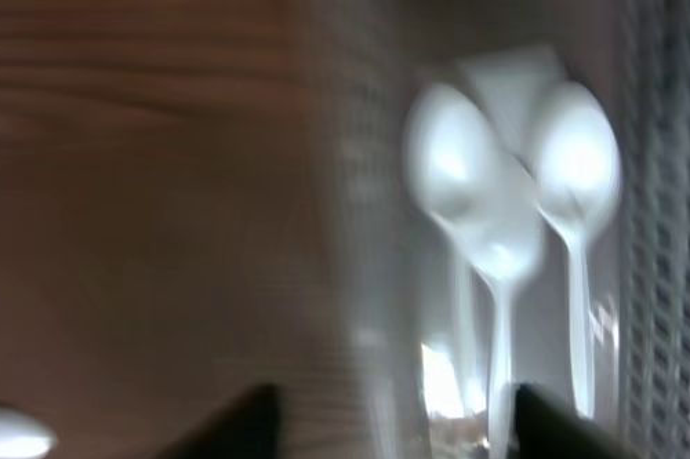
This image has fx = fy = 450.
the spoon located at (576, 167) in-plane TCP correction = Right by 3.5 inches; up by 0.6 inches.
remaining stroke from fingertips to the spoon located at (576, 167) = 5.3 inches.
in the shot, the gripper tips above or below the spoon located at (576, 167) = Below.
